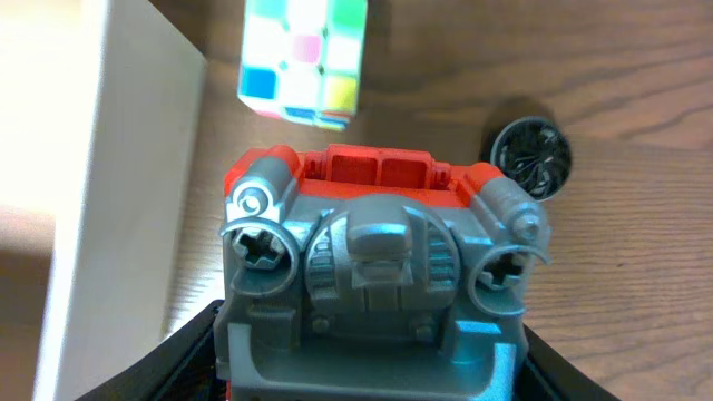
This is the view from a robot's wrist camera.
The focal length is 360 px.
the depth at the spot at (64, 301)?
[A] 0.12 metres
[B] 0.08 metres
[A] 0.12 metres
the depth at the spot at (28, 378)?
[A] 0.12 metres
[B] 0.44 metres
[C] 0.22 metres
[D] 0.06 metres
[C] 0.22 metres
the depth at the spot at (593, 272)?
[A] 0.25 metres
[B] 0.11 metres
[A] 0.25 metres
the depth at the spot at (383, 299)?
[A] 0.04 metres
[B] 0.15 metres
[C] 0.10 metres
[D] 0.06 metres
[D] 0.06 metres
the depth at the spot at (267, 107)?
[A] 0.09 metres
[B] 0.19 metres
[B] 0.19 metres
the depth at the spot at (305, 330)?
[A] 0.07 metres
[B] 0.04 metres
[A] 0.07 metres
